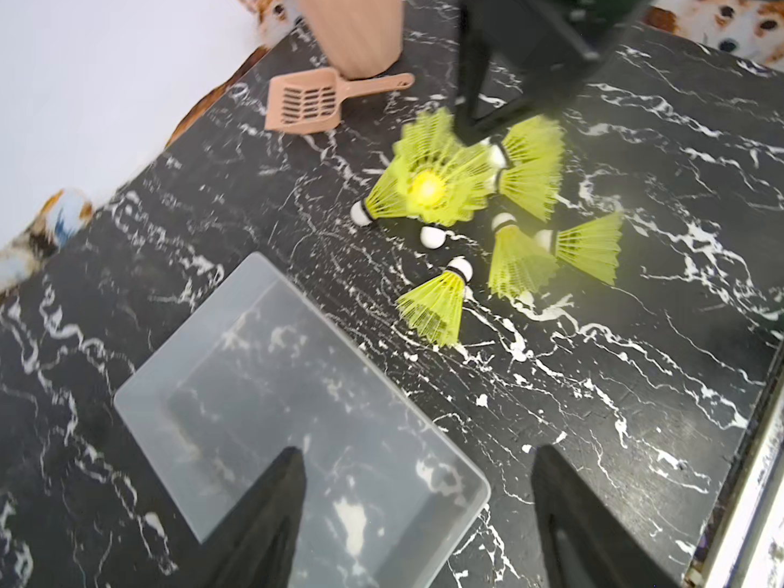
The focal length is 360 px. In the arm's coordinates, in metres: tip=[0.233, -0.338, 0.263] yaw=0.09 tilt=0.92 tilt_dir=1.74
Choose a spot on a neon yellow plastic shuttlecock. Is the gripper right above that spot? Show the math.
Neon yellow plastic shuttlecock: pixel (440, 291)
Going straight down, the gripper lands at: (450, 451)
Offset right in the picture ≈ -0.004 m
Offset up in the picture ≈ 0.125 m
Picture right, in the arm's axes = (cos(yaw), sin(yaw)) = (cos(0.09), sin(0.09)) = (0.996, 0.090)
Picture up, in the arm's axes = (-sin(yaw), cos(yaw)) = (-0.090, 0.996)
Move = offset right * picture right + offset up * picture up = -0.004 * (0.996, 0.090) + 0.125 * (-0.090, 0.996) = (-0.015, 0.124) m
New position = tip + move = (0.233, -0.338) + (-0.015, 0.124) = (0.218, -0.214) m
Length of the move = sqrt((-0.015)^2 + 0.124^2) = 0.125 m
Lined up (within 0.02 m)? 0.125 >= 0.02, so no
